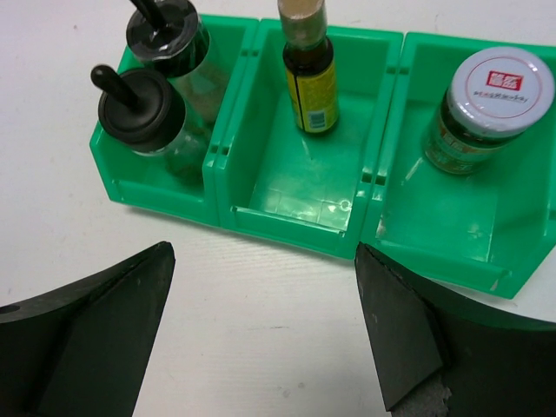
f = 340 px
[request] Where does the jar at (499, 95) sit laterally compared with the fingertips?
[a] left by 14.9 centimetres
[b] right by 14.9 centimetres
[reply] [b] right by 14.9 centimetres
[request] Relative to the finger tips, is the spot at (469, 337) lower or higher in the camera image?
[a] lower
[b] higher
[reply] [a] lower
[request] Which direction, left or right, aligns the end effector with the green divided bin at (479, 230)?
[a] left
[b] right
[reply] [b] right
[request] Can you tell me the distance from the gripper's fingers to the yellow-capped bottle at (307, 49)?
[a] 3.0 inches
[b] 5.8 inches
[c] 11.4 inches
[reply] [b] 5.8 inches
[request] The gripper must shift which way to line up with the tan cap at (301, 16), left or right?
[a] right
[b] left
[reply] [a] right
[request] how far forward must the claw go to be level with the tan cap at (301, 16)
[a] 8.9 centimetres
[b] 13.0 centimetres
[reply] [b] 13.0 centimetres
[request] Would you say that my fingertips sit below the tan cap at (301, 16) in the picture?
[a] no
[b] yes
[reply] [b] yes
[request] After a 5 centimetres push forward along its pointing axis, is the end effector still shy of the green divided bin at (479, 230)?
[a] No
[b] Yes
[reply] [b] Yes
